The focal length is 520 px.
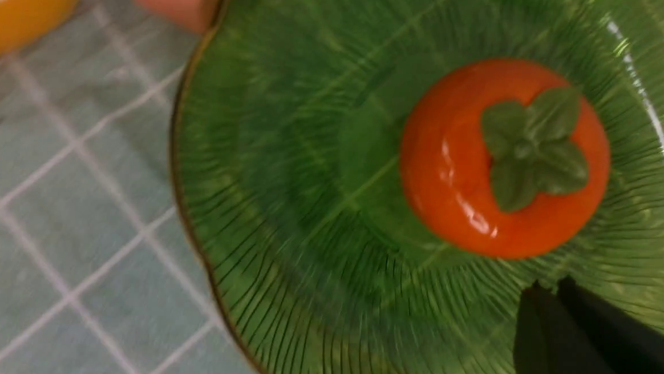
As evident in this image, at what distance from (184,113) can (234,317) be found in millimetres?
86

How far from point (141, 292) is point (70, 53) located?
0.12 metres

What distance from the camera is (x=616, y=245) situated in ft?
0.85

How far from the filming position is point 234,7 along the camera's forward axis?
0.22m

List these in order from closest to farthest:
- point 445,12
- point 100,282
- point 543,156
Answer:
point 543,156
point 100,282
point 445,12

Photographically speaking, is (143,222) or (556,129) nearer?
(556,129)

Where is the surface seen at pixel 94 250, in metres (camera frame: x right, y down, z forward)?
(-0.107, 0.029, 0.238)

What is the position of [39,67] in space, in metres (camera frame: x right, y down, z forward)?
(-0.135, -0.055, 0.247)

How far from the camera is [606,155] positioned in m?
0.22

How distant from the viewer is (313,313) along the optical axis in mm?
236

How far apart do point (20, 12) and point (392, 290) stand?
194mm

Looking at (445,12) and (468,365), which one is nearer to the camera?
(468,365)

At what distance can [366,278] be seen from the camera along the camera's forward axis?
250mm

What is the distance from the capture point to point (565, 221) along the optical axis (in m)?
0.21

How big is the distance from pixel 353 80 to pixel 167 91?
92 millimetres

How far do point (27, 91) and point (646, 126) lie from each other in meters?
0.30

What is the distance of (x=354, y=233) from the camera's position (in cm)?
25.4

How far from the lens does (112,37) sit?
10.04 inches

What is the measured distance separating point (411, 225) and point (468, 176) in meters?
0.06

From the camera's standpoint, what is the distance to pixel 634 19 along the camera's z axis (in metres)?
0.25

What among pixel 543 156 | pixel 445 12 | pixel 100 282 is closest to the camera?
pixel 543 156

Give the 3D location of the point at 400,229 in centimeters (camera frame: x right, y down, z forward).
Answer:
(3.5, 2.1, 26.0)
